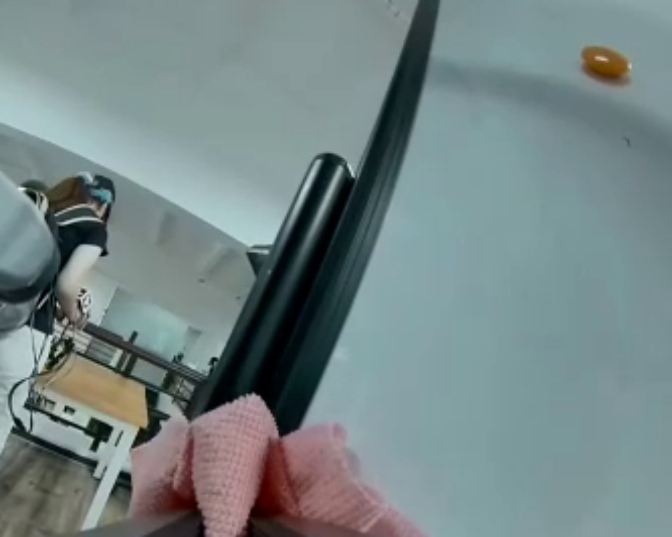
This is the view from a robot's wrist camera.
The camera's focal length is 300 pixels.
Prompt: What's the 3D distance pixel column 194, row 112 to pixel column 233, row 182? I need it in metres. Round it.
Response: 0.8 m

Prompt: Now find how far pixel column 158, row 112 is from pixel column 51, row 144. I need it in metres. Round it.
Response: 1.0 m

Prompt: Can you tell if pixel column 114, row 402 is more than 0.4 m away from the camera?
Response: yes

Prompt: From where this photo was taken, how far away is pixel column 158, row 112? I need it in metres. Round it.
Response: 2.4 m

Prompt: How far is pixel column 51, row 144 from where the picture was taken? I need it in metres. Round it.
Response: 1.7 m

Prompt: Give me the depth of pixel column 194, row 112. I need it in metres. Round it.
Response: 2.6 m

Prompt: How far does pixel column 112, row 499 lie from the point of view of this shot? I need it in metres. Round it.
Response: 1.1 m

